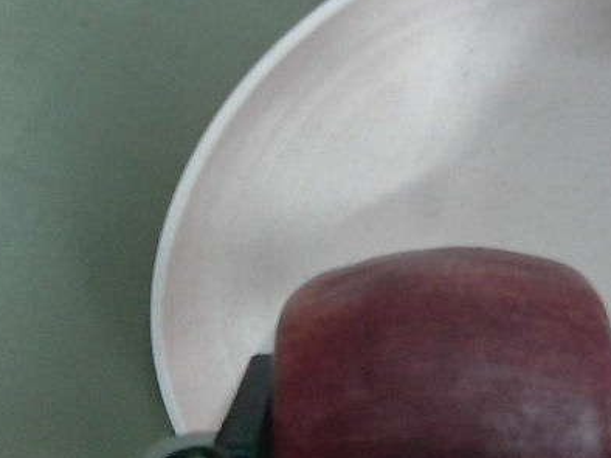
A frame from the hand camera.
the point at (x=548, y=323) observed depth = 120 millimetres
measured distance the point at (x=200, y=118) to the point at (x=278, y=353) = 71 millimetres
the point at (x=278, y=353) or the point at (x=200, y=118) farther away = the point at (x=200, y=118)
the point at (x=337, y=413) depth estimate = 122 millimetres
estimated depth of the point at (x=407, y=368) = 119 millimetres
